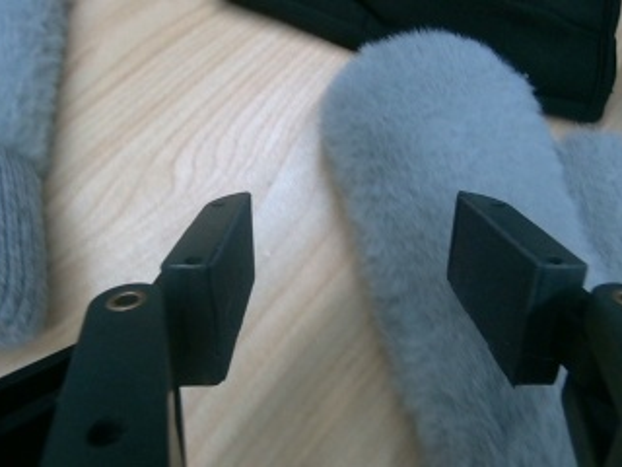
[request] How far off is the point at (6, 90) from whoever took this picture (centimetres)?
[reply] 14.9
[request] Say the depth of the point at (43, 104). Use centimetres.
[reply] 15.9
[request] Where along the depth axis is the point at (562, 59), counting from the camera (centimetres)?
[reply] 16.8
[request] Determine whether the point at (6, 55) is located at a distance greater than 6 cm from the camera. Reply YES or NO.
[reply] YES
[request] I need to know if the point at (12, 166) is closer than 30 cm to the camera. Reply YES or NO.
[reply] YES
